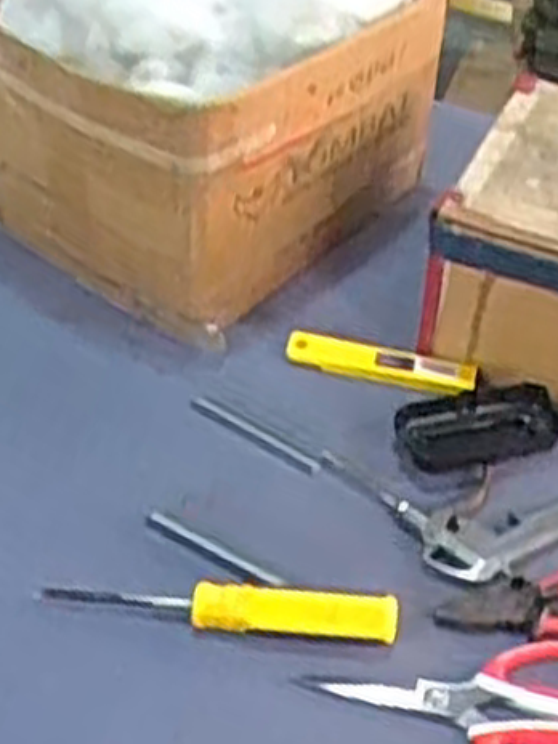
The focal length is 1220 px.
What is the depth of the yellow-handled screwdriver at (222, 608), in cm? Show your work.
Edges: (40, 595), (401, 620)
True span across the line of sight ≈ 20.2 cm
Span in pixels = sqrt((401 - 40)^2 + (620 - 595)^2) = 362 px
Depth = focal length * true span / span in pixels = 1220 * 20.2 / 362 = 68.1 cm
